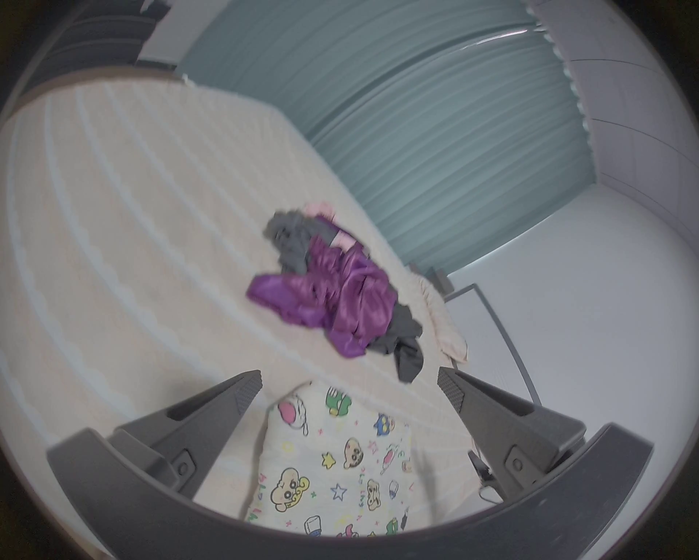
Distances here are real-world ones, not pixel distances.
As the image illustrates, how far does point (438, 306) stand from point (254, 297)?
4.252ft

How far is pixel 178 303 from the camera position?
15.6 cm

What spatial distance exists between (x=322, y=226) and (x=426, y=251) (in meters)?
1.530

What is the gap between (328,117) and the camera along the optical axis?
42.16 inches

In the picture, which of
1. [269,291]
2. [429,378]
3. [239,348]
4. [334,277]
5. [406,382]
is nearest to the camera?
[239,348]

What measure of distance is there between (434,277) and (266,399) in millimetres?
1920

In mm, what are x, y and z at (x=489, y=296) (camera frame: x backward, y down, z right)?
(-1365, 138, 1182)

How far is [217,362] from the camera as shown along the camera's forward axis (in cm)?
16.4

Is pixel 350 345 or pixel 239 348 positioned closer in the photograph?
pixel 239 348

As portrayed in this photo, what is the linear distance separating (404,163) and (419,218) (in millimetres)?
478

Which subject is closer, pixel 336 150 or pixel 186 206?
pixel 186 206

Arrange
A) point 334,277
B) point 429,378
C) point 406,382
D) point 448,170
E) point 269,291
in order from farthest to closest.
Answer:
point 448,170 > point 429,378 > point 406,382 > point 334,277 > point 269,291

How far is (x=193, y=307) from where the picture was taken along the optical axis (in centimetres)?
16.9

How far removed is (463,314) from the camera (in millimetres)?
1411

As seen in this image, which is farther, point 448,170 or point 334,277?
point 448,170

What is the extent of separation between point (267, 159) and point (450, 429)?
1161 mm

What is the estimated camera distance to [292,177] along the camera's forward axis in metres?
0.528

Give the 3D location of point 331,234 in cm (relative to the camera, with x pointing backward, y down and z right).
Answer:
(-45.2, -11.1, -4.4)

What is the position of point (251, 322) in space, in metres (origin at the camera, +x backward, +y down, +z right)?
(-0.224, 0.055, -0.126)

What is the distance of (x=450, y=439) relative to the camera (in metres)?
0.547

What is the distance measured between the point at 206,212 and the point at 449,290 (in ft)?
6.142

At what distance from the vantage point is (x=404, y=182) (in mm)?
1350

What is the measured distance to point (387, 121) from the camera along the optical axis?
1077mm
